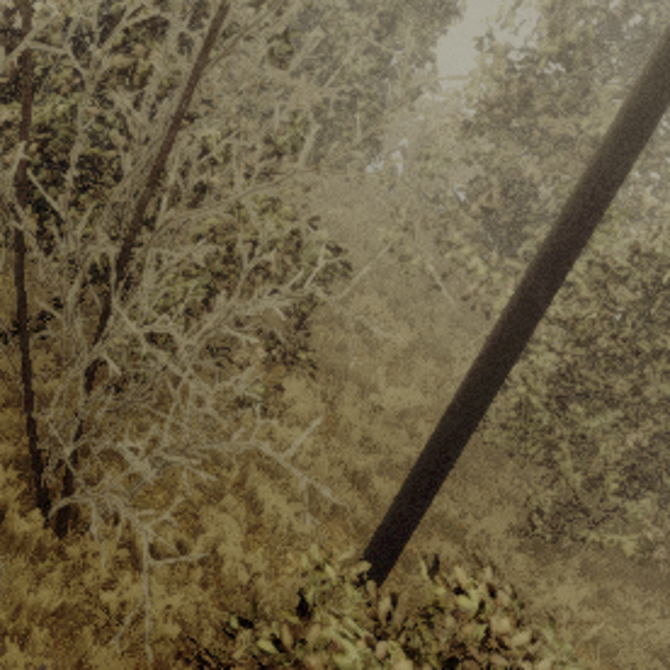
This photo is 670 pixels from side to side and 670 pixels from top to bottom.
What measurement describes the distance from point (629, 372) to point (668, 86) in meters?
3.65

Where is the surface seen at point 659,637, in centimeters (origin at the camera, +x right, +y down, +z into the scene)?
(274, 261, 785)

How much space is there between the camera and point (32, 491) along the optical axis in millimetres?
6822

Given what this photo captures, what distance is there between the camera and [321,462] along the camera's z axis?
26.7 ft

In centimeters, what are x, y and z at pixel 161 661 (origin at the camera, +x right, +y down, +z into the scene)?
(-145, 262, 642)

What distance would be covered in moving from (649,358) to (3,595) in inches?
235

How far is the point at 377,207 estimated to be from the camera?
15.1 meters

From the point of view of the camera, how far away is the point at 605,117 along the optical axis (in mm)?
9418

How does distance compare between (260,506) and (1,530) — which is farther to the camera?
(260,506)

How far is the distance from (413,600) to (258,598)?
5.23 feet

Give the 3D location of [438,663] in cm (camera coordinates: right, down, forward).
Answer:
(53, 186, 488)

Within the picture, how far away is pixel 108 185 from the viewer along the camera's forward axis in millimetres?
7836

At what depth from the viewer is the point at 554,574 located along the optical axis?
859 cm

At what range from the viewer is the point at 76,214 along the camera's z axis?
24.5 ft

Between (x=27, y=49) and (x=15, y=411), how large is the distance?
14.0 feet

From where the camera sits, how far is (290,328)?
9813 mm

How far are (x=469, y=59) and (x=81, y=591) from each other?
104ft

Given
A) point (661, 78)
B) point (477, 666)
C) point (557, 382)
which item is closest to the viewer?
point (477, 666)

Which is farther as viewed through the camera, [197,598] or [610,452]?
[610,452]

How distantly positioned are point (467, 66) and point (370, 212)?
787 inches

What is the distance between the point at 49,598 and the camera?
19.5 feet

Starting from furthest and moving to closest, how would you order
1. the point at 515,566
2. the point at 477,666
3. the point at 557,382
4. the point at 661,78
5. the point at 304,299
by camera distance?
the point at 304,299, the point at 557,382, the point at 515,566, the point at 661,78, the point at 477,666
